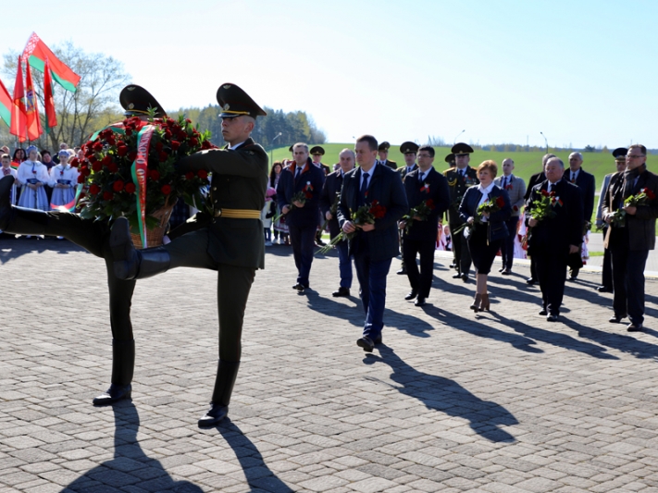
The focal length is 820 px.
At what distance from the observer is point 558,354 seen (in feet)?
27.5

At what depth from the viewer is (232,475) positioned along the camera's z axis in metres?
4.59

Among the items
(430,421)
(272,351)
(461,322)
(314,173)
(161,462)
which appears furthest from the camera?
(314,173)

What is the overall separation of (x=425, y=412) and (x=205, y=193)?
89.3 inches

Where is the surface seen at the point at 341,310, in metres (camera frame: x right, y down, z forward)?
(0.16, 0.85, 10.85)

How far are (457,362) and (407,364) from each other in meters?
0.52

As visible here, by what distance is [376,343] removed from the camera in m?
8.50

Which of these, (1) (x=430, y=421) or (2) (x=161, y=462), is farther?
(1) (x=430, y=421)

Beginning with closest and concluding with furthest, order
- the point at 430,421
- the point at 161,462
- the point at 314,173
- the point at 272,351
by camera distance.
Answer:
the point at 161,462, the point at 430,421, the point at 272,351, the point at 314,173

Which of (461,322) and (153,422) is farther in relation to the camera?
(461,322)

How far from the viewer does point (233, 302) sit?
568 centimetres

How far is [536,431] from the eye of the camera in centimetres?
563

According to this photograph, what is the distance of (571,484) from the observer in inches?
181

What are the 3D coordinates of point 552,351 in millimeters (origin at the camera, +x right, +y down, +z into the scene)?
(2341, 1093, 8555)

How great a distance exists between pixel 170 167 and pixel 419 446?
7.90ft

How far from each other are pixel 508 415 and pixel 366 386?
1274 mm

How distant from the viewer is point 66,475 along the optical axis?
4.47 m

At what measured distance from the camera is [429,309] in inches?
437

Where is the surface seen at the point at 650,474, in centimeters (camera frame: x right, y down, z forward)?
(189, 134, 481)

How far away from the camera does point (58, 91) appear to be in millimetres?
68085

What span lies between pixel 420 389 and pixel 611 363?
2.39 metres

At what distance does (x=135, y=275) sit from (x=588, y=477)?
2898 millimetres
